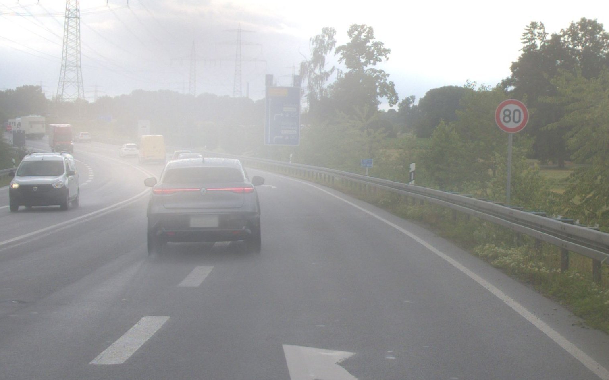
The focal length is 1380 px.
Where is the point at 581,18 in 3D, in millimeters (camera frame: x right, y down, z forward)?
(4858, -2997, 24099)

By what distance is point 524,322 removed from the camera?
12.6 m

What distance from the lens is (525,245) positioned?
2141cm

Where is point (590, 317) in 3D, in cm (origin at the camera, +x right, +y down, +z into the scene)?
(262, 116, 1262)

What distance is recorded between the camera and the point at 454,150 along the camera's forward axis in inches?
2874

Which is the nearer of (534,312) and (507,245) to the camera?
(534,312)

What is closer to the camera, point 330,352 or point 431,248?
point 330,352

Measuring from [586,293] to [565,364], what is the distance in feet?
15.8

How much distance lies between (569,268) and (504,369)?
28.3 ft

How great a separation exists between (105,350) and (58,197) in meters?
32.2

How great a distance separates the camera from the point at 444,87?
80.3ft

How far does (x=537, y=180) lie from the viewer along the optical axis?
166ft

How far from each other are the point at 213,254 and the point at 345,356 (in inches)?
427

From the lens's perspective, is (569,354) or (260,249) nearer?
(569,354)

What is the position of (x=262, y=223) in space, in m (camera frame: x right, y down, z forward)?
(-0.61, 0.49, 20.24)

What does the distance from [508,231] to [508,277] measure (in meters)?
5.99

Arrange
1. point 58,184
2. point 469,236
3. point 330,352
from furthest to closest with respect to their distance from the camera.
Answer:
point 58,184, point 469,236, point 330,352

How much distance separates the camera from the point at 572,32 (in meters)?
24.1

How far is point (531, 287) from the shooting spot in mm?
15730

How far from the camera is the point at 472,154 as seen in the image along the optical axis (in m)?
63.9

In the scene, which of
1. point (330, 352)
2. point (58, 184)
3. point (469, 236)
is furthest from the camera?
point (58, 184)

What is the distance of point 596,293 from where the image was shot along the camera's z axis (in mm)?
14542

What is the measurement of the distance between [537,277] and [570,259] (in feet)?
4.44
